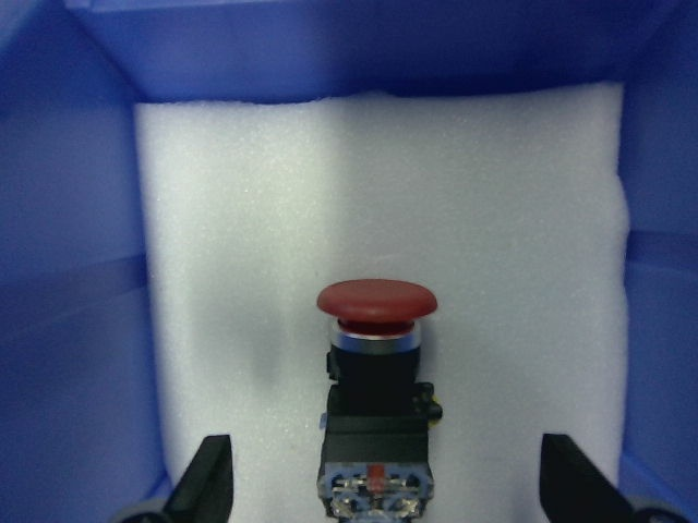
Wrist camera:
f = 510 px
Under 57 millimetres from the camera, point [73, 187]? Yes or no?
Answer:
No
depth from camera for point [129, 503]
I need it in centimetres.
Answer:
16.4 centimetres or so.
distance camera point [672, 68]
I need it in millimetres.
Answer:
That's 150 millimetres.
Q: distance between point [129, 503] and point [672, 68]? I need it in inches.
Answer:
Close to 8.5 inches.
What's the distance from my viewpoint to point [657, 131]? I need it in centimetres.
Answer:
Somewhere near 15.9 centimetres.
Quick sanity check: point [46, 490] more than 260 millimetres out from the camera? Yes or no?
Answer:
No
